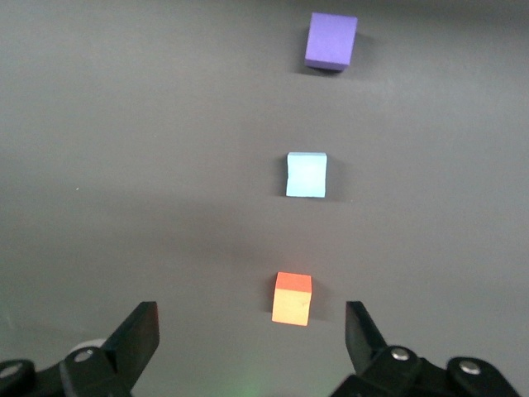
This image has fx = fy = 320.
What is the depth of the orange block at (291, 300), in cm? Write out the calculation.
Physical span ≈ 8.5 cm
Edge pixels: (289, 323), (295, 274)
Span in the image = √((295 − 289)² + (323 − 274)²) = 49 px
Distance from the camera = focal length × physical span / span in the image = 320 × 8.5 / 49 = 55.5 cm
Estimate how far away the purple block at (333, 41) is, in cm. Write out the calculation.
Physical span ≈ 6.1 cm
Edge pixels: (308, 38), (352, 44)
Span in the image = √((352 − 308)² + (44 − 38)²) = 44 px
Distance from the camera = focal length × physical span / span in the image = 320 × 6.1 / 44 = 44.4 cm
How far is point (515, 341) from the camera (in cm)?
56.9
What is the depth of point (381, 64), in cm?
49.4
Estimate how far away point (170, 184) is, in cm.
57.3
